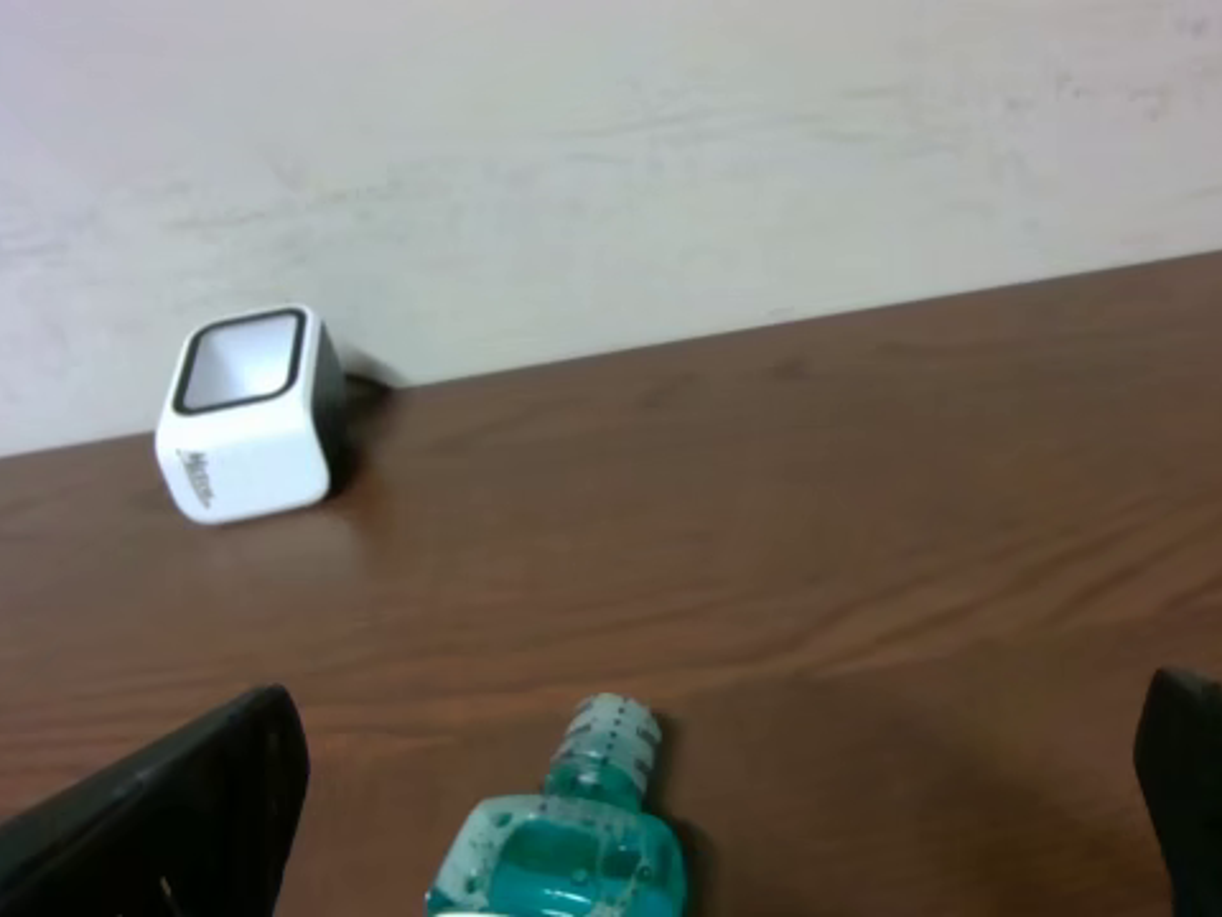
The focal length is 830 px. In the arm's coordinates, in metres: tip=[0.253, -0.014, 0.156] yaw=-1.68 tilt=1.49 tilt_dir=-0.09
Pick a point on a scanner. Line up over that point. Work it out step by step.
Scanner: at (253, 416)
Going straight down, the gripper lands: below the image
Offset right in the image: about -0.267 m
Offset up in the image: about 0.334 m
Image right, in the arm's axes = (cos(yaw), sin(yaw)) = (cos(-1.68), sin(-1.68)) = (-0.109, -0.994)
Image up, in the arm's axes = (-sin(yaw), cos(yaw)) = (0.994, -0.109)
Move = offset right * image right + offset up * image up = -0.267 * (-0.109, -0.994) + 0.334 * (0.994, -0.109) = (0.361, 0.229) m
Goal = tip + move = (0.253, -0.014) + (0.361, 0.229) = (0.614, 0.215) m
Length of the move = sqrt(0.361^2 + 0.229^2) = 0.428 m
Lined up already (within 0.02 m)? 0.428 >= 0.02, so no
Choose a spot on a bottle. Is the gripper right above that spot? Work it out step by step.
Bottle: at (566, 849)
Going straight down, the gripper lands: below the image
Offset right in the image: about -0.059 m
Offset up in the image: about 0.080 m
Image right, in the arm's axes = (cos(yaw), sin(yaw)) = (cos(-1.68), sin(-1.68)) = (-0.109, -0.994)
Image up, in the arm's axes = (-sin(yaw), cos(yaw)) = (0.994, -0.109)
Move = offset right * image right + offset up * image up = -0.059 * (-0.109, -0.994) + 0.080 * (0.994, -0.109) = (0.086, 0.050) m
Goal = tip + move = (0.253, -0.014) + (0.086, 0.050) = (0.339, 0.036) m
Length of the move = sqrt(0.086^2 + 0.050^2) = 0.099 m
Lined up (within 0.02 m)? 0.099 >= 0.02, so no
